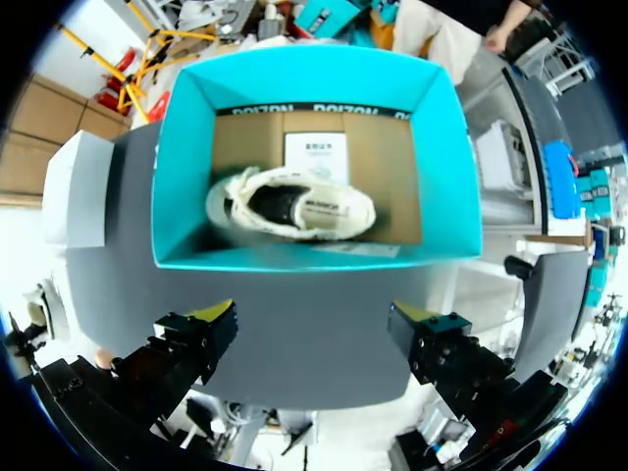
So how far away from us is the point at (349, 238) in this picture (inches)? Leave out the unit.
13.6
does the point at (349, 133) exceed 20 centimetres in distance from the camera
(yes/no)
Yes
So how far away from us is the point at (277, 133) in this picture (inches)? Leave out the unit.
13.5
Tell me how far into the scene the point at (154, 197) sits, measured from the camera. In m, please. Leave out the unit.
0.191
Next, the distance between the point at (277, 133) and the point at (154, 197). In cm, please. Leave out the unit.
23.8
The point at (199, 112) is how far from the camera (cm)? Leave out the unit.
27.0
